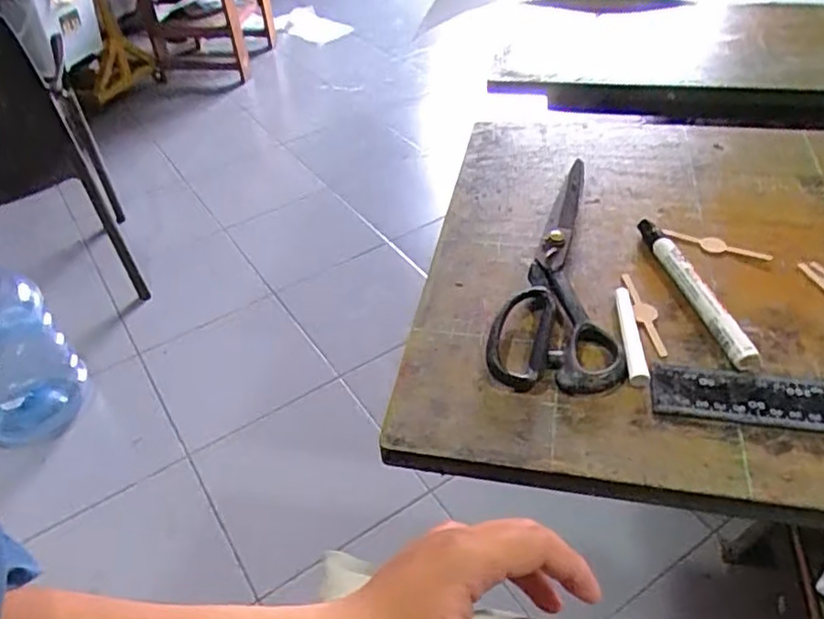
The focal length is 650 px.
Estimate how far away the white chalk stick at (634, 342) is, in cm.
42.2
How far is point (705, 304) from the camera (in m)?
0.446
